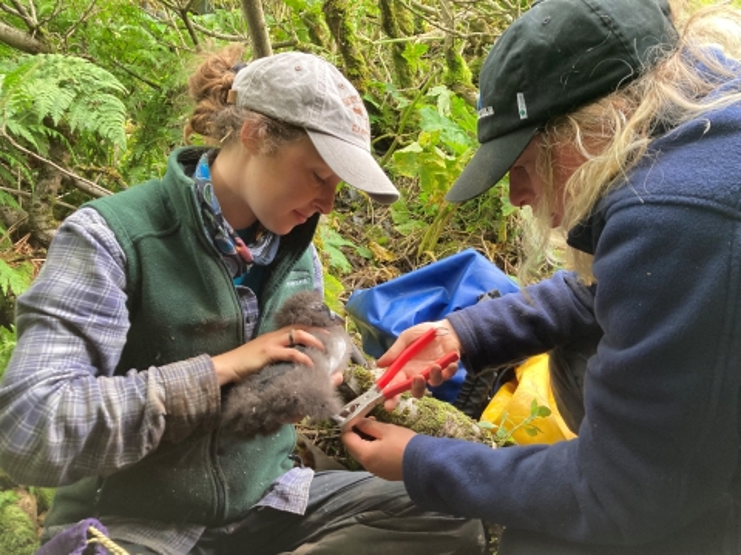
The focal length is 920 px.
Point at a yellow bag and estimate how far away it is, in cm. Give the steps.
Pixel: (522, 404)
Endpoints: (517, 367), (539, 443)
Apparent size = √((539 - 517)² + (443 - 367)²) = 79 px
Physical size ≈ 15.0 cm
Depth = focal length × physical size / apparent size = 920 × 15.0 / 79 = 174.7 cm
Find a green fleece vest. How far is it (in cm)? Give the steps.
Pixel: (179, 333)
Endpoints: (179, 521), (192, 148)
Apparent size = √((192 - 179)² + (521 - 148)²) = 373 px
Physical size ≈ 52.0 cm
Depth = focal length × physical size / apparent size = 920 × 52.0 / 373 = 128.3 cm
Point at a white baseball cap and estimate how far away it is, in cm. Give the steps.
Pixel: (317, 114)
Endpoints: (257, 59), (397, 190)
Apparent size = √((397 - 257)² + (190 - 59)²) = 192 px
Physical size ≈ 26.6 cm
Depth = focal length × physical size / apparent size = 920 × 26.6 / 192 = 127.5 cm
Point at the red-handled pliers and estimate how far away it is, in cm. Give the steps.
Pixel: (386, 378)
Endpoints: (337, 423), (436, 335)
Apparent size = √((436 - 337)² + (423 - 335)²) = 132 px
Physical size ≈ 19.5 cm
Depth = focal length × physical size / apparent size = 920 × 19.5 / 132 = 135.9 cm
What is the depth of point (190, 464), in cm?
129.3
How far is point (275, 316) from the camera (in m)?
1.321
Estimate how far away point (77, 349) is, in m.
1.153
